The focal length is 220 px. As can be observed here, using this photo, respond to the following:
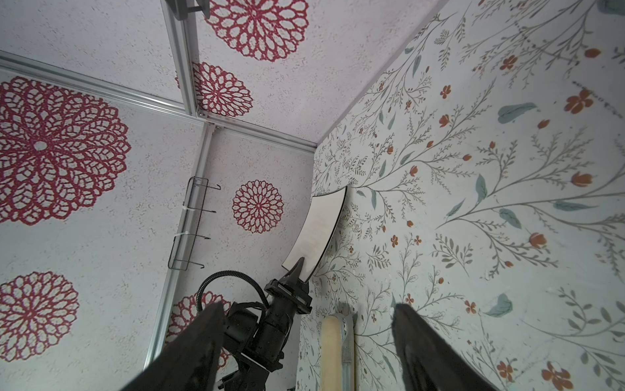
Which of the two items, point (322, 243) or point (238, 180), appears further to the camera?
point (238, 180)

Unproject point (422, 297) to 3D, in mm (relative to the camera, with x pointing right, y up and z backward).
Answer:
(140, -122, -289)

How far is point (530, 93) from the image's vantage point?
0.214m

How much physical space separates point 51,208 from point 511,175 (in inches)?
35.73

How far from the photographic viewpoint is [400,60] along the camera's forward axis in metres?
0.411

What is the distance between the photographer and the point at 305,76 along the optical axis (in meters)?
0.551

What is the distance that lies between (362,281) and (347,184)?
0.676 ft

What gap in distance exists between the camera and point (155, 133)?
66.6cm

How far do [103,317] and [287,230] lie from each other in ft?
1.668

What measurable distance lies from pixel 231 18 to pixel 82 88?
1.726 feet

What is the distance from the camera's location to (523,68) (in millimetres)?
222

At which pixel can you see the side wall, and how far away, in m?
(97, 244), 0.563 m

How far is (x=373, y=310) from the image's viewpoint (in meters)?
0.371

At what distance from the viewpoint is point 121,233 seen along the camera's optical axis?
1.925ft

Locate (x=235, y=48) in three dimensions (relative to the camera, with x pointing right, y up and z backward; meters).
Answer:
(-0.174, 0.310, -0.492)

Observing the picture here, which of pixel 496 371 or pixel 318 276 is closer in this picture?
pixel 496 371

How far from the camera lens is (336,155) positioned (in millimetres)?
610

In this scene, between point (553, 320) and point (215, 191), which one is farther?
point (215, 191)
